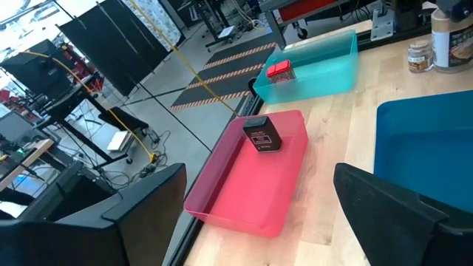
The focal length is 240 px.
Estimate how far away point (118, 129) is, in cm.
339.7
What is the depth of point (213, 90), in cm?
324.0
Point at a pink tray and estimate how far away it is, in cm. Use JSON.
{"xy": [239, 199], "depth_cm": 48.9}
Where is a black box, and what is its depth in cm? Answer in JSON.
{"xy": [259, 126], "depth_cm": 49.8}
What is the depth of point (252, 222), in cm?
43.6
